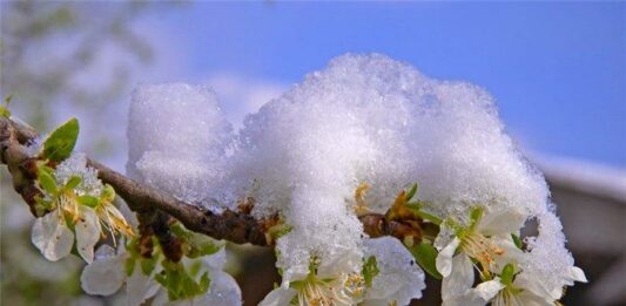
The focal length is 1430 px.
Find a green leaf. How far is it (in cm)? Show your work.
Position in the image: (61, 141)
Opposite edges: (48, 158), (76, 120)
Size in pixels = √((76 − 48)² + (158 − 120)²) = 47 px
Actual size ≈ 1.3 cm
Depth = focal length × actual size / size in pixels = 1430 × 1.3 / 47 = 39.6 cm
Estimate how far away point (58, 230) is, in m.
0.396
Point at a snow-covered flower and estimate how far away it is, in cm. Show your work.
Position in the image: (74, 210)
Opposite edges: (67, 255), (79, 154)
Size in pixels = √((79 − 67)² + (255 − 154)²) = 102 px
Actual size ≈ 2.8 cm
Depth = focal length × actual size / size in pixels = 1430 × 2.8 / 102 = 39.3 cm
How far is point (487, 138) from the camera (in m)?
0.402
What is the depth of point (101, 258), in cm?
43.2
